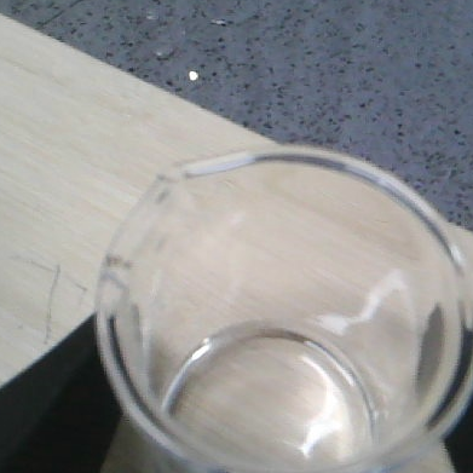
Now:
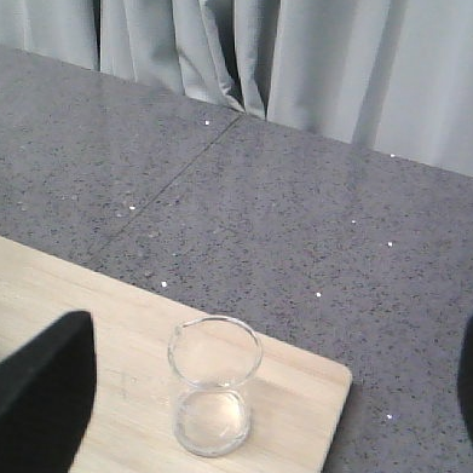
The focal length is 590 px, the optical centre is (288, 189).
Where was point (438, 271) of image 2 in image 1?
out of view
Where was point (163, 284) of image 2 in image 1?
[191, 76]
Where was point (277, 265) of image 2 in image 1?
[425, 57]
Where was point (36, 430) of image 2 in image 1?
on the gripper
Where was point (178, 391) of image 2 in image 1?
[186, 334]
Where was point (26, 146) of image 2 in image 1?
out of view
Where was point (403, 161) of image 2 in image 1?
out of view
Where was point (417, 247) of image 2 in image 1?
out of view
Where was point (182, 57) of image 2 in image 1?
out of view
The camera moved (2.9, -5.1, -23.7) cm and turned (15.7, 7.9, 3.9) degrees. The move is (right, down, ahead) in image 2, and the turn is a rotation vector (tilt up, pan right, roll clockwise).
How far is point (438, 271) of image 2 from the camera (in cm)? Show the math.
Match in image 1: out of view, so can't triangulate
Depth ~ 50.8 cm
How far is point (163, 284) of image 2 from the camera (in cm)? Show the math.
Match in image 1: (191, 76)
Lens distortion: small
With the camera's turn undone = (191, 76) rotated by (-15.7, -7.9, -3.9) degrees = (104, 248)
Parallax in x = 104 - 163 = -59 px
Pixels from centre = 104 - 288 = -184 px
Depth = (focal length * move right - pixels from centre * move ahead) / parallax = (590 * 2.9 - (-184) * (-23.7)) / (-59) = (1711 - 4360.8) / (-59) = -2649.8 / (-59) = 44.9 cm
